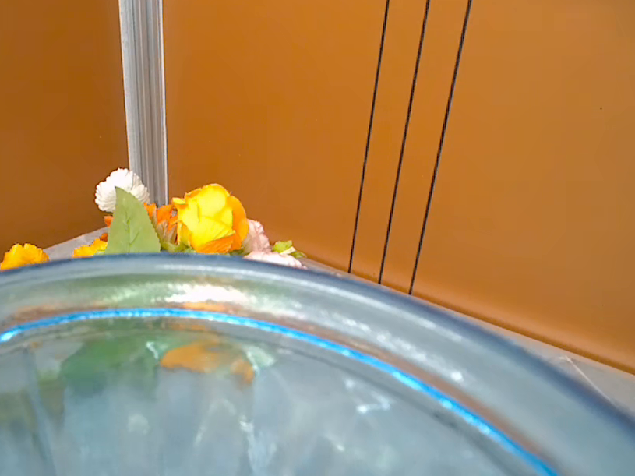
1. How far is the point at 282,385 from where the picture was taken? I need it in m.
0.079
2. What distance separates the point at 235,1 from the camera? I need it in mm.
659
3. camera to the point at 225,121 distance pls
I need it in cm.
71.2
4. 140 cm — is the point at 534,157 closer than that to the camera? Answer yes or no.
Yes.
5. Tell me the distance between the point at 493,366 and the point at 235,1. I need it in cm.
65.5
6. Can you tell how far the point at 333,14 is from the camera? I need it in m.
0.601
